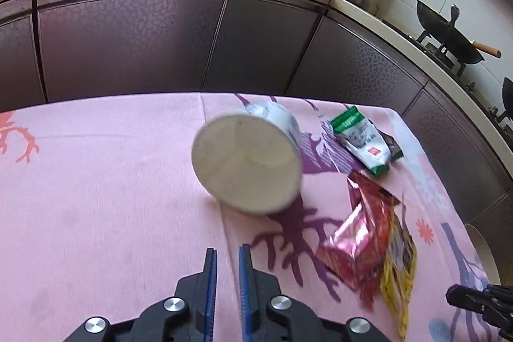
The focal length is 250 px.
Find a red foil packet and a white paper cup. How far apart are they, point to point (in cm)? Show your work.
Red foil packet: pixel (352, 253), depth ≈ 15.3 cm
White paper cup: pixel (258, 176), depth ≈ 15.1 cm
Gap across the image ≈ 8.3 cm
Depth gap = 15.3 - 15.1 = 0.2 cm
Total distance = √(gap across the image² + depth gap²) = √(8.3² + 0.2²) = 8.3 cm
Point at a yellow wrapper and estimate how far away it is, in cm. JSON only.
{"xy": [398, 271], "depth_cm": 14.8}
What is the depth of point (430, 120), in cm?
50.4
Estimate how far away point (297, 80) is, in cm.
81.8
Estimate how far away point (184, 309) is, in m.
0.075
